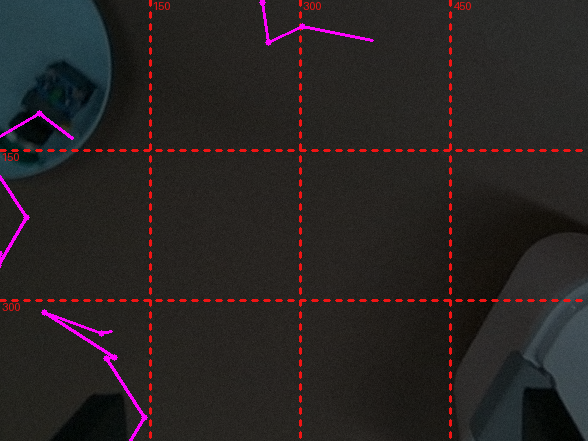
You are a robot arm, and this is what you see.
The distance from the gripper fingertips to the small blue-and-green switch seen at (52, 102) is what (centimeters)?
Around 40.3 cm
